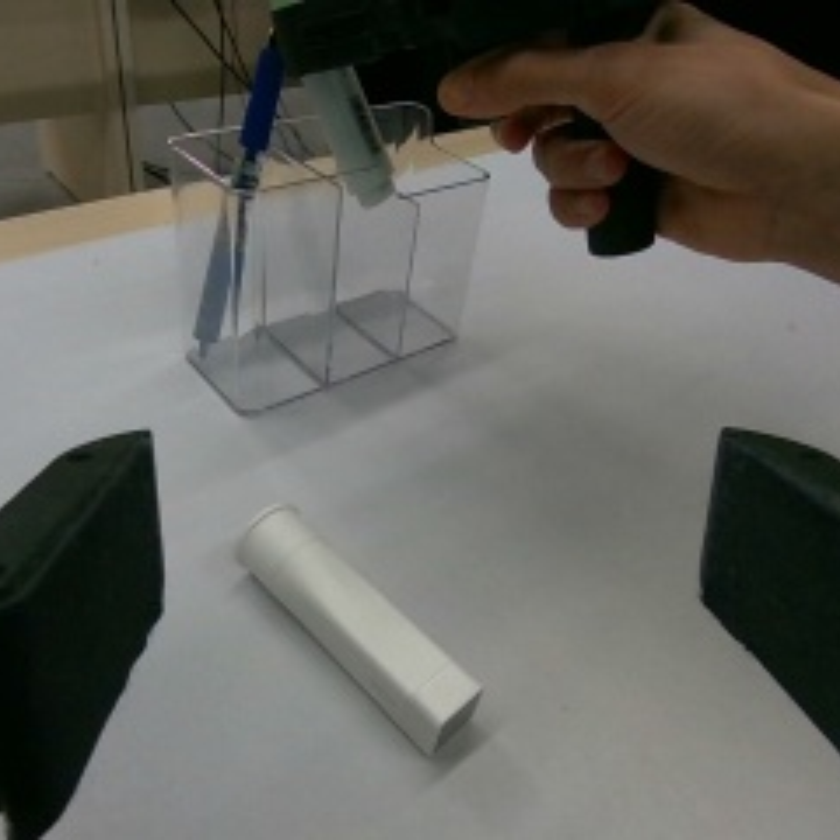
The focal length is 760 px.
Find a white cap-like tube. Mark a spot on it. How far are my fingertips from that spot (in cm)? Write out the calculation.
Where the fingertips would meet: at (438, 471), depth ≈ 11.4 cm
White cap-like tube: at (362, 628), depth ≈ 22.3 cm
Ahead = object depth - fingertip depth = 22.3 - 11.4 = 10.9 cm
Right of the fingertips ≈ -1.3 cm
Down from the fingertips ≈ 5.3 cm
Distance = sqrt(ahead^2 + right^2 + down^2) = sqrt(10.9^2 + (-1.3)^2 + 5.3^2) = 12.2 cm
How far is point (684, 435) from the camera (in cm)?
34.2
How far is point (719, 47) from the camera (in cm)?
22.1
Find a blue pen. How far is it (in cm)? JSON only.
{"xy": [236, 194], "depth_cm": 26.2}
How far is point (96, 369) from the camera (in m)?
0.343
